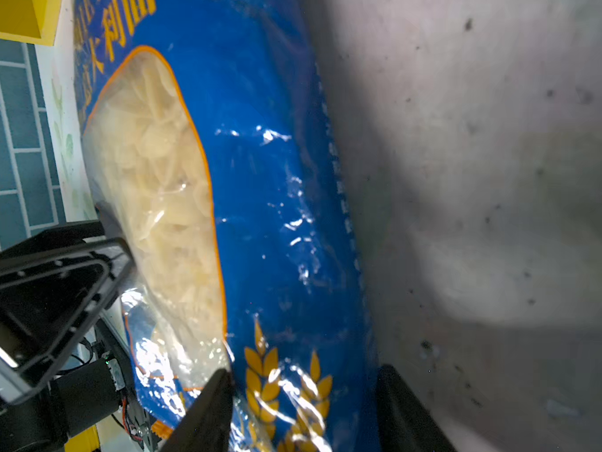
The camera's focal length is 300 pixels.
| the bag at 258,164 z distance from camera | 3 inches. |
